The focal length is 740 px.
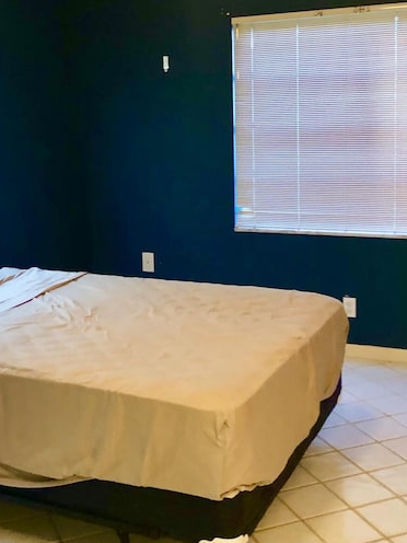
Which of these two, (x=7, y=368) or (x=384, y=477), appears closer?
(x=7, y=368)

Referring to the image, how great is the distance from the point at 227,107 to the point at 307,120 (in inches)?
18.8

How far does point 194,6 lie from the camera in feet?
14.0

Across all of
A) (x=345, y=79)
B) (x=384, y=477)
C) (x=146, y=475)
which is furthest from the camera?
(x=345, y=79)

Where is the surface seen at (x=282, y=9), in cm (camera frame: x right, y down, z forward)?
(44, -146, 410)

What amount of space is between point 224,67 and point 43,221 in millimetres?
1439

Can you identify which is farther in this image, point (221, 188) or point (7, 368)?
point (221, 188)

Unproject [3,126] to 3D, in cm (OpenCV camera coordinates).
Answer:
(-113, -82, 411)

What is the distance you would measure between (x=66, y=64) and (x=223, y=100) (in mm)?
1099

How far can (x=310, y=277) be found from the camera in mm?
4382

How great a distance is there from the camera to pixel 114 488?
2.35 metres

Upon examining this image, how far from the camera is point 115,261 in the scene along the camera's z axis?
4.82 meters

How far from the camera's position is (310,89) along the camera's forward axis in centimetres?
416

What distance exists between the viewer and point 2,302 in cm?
324

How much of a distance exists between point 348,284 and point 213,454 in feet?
7.63

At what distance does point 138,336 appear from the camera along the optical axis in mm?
2808

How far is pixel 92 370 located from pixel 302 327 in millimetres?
858

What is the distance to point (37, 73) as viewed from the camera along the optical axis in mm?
4378

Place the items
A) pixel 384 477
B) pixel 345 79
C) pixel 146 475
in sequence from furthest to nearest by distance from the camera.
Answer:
pixel 345 79
pixel 384 477
pixel 146 475

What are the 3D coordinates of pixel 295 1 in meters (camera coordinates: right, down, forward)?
(0.51, -1.49, 4.07)

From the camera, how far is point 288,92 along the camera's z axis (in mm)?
4201

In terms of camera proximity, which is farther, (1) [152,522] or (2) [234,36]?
(2) [234,36]

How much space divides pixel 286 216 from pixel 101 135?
1290 mm
